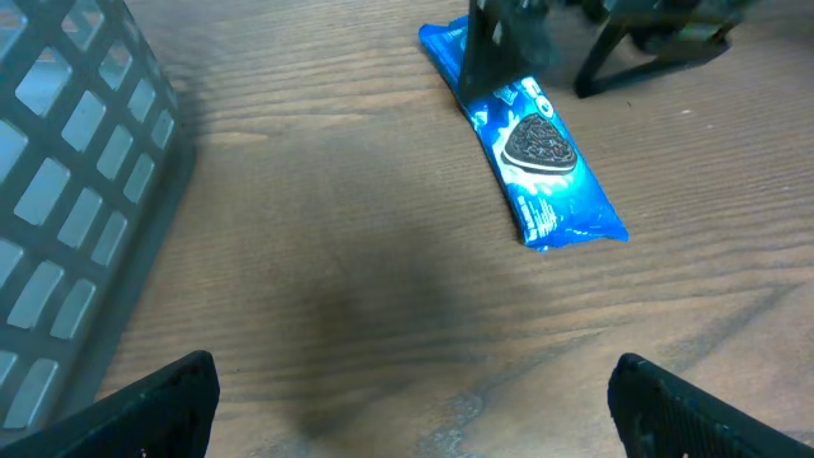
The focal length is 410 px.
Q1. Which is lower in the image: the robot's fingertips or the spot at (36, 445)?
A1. The spot at (36, 445) is lower in the image.

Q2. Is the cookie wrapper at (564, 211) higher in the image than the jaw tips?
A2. Yes.

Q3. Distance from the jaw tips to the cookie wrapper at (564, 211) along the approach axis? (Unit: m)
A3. Roughly 0.139 meters ahead of the tips.

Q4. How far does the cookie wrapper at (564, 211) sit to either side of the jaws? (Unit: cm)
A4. About 8.6 centimeters right, I think.

